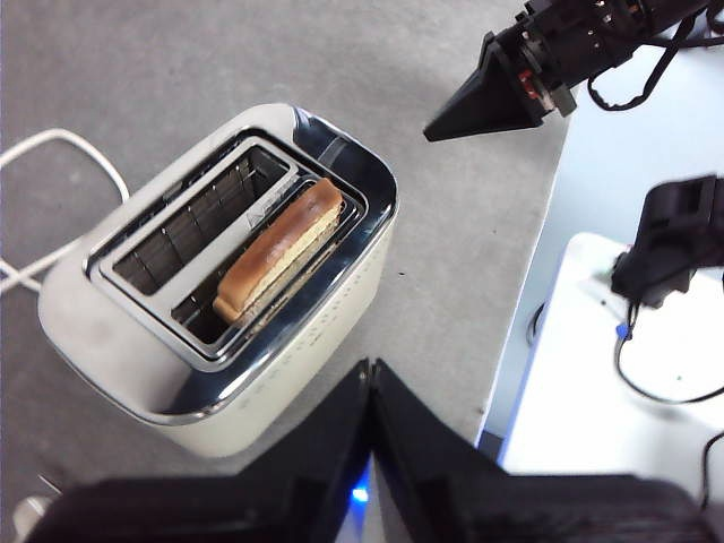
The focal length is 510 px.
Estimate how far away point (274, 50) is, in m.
0.688
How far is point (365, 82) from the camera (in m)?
0.679
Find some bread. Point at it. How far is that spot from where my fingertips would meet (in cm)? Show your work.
Where the fingertips would meet: pixel (374, 395), depth ≈ 12.3 cm
Bread: pixel (281, 260), depth ≈ 33.0 cm
Ahead = object depth − fingertip depth = 33.0 − 12.3 = 20.7 cm
Right of the fingertips ≈ -5.8 cm
Down from the fingertips ≈ -3.7 cm
Total distance = √(ahead² + right² + down²) = √(20.7² + (-5.8)² + (-3.7)²) = 21.8 cm
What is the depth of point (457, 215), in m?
0.600
